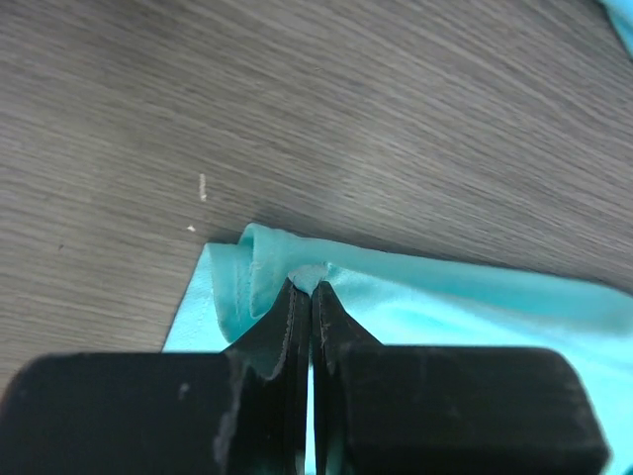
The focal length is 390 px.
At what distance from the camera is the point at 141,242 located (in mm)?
156

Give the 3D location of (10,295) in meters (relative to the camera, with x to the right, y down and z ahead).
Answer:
(-0.122, 0.022, 0.153)

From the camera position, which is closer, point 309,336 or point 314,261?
point 309,336

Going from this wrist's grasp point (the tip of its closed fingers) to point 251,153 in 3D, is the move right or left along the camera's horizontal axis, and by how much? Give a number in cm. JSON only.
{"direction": "left", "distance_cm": 2.2}

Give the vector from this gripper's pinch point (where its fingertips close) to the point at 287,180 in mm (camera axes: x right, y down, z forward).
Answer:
(-9, -42, 9)

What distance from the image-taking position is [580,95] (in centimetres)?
17.1

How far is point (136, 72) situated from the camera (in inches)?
5.23

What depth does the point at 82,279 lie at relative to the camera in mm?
156

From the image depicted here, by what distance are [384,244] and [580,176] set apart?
103mm

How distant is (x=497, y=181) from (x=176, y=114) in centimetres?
14.1

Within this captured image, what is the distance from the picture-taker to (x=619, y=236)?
0.683ft

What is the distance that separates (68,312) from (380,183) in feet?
0.47

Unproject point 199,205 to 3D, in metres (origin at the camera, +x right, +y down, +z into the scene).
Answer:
(-0.047, -0.014, 0.155)

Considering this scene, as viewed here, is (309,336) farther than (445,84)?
No

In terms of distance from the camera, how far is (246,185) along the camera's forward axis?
0.511 ft

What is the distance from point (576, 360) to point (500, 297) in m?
0.08

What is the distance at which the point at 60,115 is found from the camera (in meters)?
0.13

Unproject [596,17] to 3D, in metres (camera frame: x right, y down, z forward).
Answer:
(0.116, -0.092, 0.159)

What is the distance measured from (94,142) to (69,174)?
0.02 meters

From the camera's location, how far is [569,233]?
0.20m

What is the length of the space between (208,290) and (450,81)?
133 millimetres

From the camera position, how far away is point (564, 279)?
0.686 ft

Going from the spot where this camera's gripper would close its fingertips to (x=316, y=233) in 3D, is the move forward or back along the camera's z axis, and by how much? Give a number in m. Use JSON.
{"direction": "forward", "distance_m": 0.021}

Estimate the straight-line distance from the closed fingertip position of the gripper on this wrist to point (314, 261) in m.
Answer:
0.02

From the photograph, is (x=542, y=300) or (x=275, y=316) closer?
(x=275, y=316)

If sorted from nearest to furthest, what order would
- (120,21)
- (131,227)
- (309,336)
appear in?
(309,336), (120,21), (131,227)

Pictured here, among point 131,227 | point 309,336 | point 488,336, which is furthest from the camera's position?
point 488,336
